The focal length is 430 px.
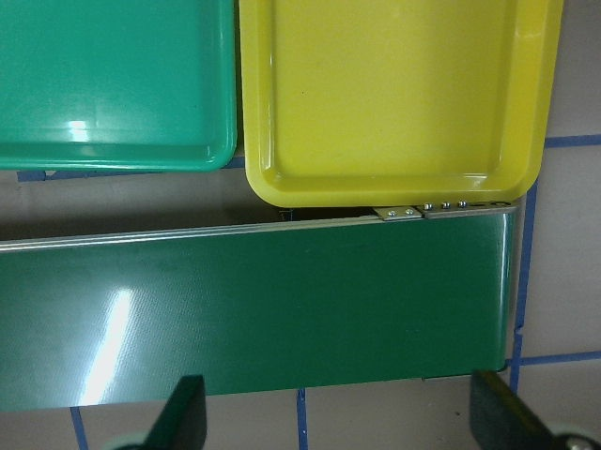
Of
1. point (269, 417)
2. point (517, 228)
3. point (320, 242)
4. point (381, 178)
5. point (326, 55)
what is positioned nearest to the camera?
point (320, 242)

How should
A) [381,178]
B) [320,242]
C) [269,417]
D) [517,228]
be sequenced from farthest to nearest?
1. [269,417]
2. [517,228]
3. [381,178]
4. [320,242]

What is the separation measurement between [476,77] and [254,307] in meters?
0.288

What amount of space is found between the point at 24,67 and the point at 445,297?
0.417 meters

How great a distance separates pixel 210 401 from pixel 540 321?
368 mm

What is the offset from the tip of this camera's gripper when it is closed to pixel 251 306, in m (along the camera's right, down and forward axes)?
(-0.057, 0.012, 0.210)

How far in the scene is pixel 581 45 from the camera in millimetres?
395

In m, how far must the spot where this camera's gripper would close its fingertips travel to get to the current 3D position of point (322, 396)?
0.345

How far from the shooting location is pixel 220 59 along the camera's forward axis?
0.367m

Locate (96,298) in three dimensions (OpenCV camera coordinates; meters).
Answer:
(-0.175, 0.064, 0.362)

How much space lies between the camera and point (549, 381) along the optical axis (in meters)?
0.490

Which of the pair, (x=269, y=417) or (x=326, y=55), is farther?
(x=269, y=417)

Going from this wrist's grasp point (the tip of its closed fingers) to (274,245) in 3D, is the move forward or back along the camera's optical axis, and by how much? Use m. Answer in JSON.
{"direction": "forward", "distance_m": 0.197}

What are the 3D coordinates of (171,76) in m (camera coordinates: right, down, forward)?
(-0.119, -0.129, 0.383)

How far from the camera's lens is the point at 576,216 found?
43.9 cm

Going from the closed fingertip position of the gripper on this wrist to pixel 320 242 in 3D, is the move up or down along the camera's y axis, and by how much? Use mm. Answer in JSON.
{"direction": "up", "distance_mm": 43}

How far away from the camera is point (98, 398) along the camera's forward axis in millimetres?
386

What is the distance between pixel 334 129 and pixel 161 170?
0.524ft

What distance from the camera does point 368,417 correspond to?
1.603ft

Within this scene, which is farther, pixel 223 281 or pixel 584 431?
pixel 584 431

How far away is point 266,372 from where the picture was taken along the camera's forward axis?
0.386m

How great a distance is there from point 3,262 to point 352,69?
13.20 inches

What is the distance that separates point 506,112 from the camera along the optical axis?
0.404 meters

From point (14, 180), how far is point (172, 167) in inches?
6.14

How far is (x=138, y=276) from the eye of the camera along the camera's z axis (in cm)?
35.8

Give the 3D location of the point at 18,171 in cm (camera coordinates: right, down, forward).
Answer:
(-26.7, -4.7, 40.1)
